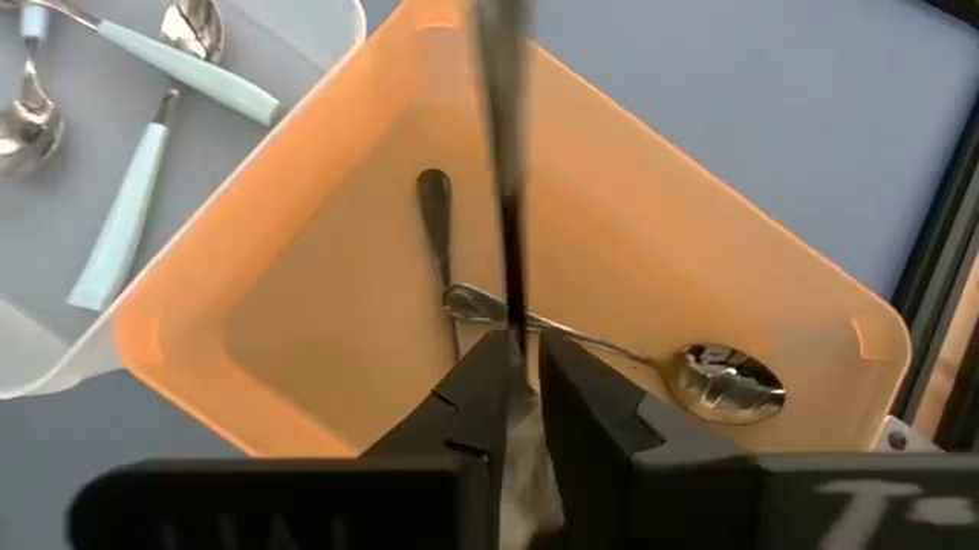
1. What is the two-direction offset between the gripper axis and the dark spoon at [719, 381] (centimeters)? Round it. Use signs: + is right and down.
[+10, +7]
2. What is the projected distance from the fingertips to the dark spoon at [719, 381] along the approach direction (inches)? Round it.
4
